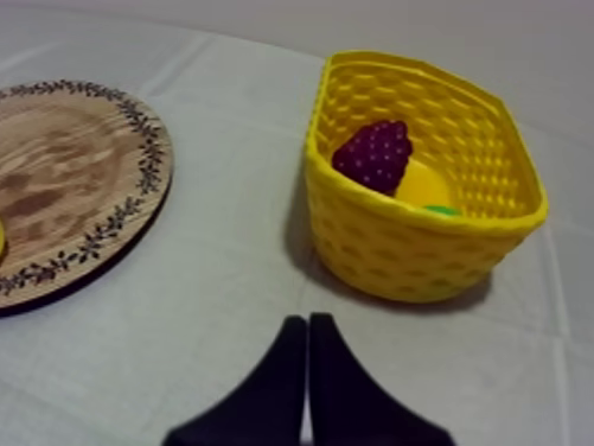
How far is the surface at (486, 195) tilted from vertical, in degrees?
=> 16
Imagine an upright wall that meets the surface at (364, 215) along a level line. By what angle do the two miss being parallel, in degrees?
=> 11
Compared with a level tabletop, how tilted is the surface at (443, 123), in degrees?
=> 77
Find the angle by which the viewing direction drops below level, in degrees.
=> 45
